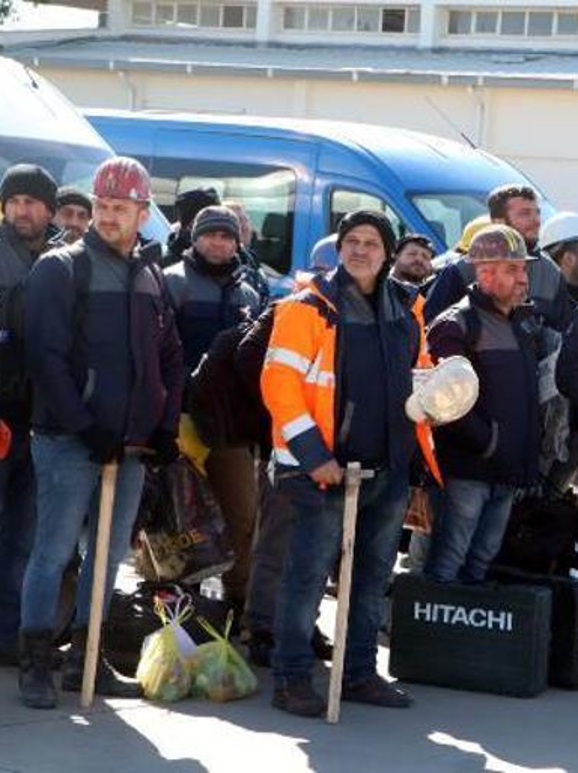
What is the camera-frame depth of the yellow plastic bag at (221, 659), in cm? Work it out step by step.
Edges: (227, 617), (226, 701)
Physical size across the line of sight: about 34.0 cm
Size in pixels = sqrt((227 - 226)^2 + (701 - 617)^2) = 84 px
Focal length: about 2040 px
Depth = focal length * physical size / size in pixels = 2040 * 34.0 / 84 = 825.7 cm
